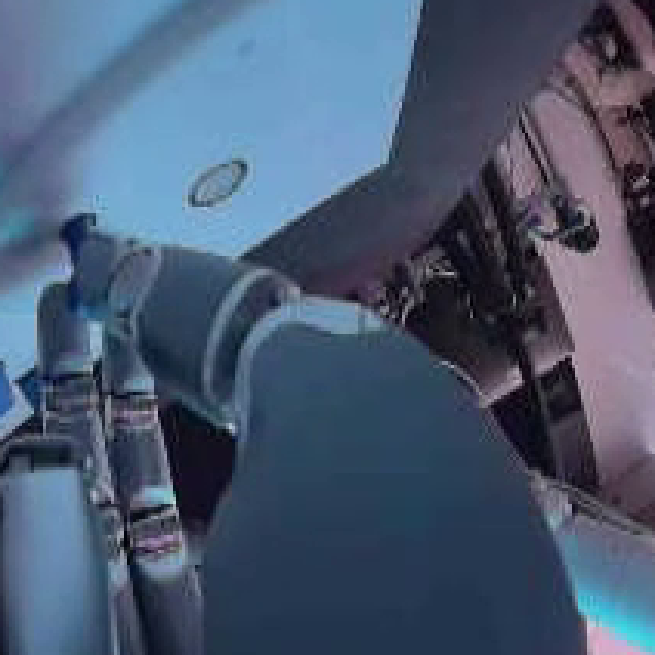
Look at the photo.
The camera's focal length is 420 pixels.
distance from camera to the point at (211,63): 9.5 cm
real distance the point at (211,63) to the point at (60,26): 3.8 cm
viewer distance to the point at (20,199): 8.4 cm
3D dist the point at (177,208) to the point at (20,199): 6.4 cm
